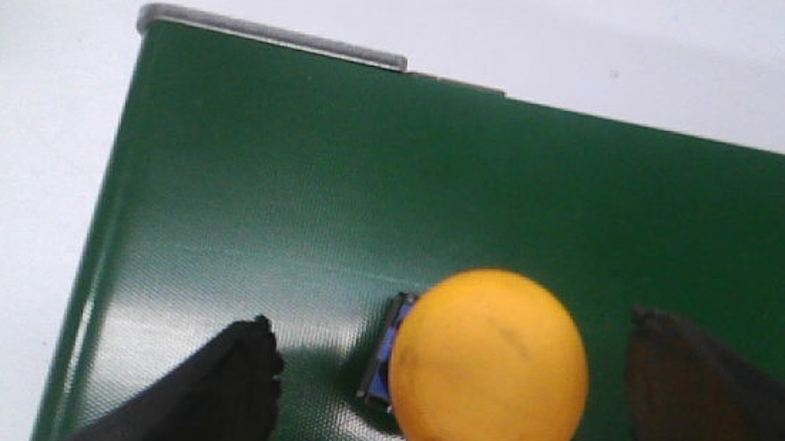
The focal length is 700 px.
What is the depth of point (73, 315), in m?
0.188
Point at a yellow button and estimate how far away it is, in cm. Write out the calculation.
Location: (489, 374)
Endpoints: (389, 376), (587, 376)
Apparent span = 587 − 389 = 198 px
True span ≈ 4.0 cm
Distance from the camera = focal length × true span / apparent span = 700 × 4.0 / 198 = 14.1 cm
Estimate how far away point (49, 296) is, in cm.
24.8
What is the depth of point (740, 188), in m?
0.231
